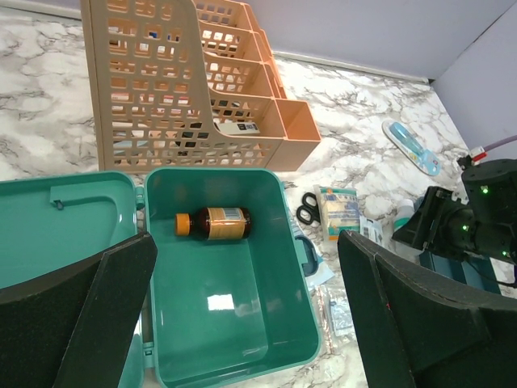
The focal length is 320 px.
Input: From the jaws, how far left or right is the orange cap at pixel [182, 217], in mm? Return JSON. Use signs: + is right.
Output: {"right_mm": -93}
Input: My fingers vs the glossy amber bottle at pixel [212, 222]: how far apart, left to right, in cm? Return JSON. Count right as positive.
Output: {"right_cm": -5}
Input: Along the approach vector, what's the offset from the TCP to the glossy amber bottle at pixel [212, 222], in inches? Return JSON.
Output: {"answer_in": 6}
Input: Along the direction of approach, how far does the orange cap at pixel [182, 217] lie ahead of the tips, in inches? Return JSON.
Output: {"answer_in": 6}
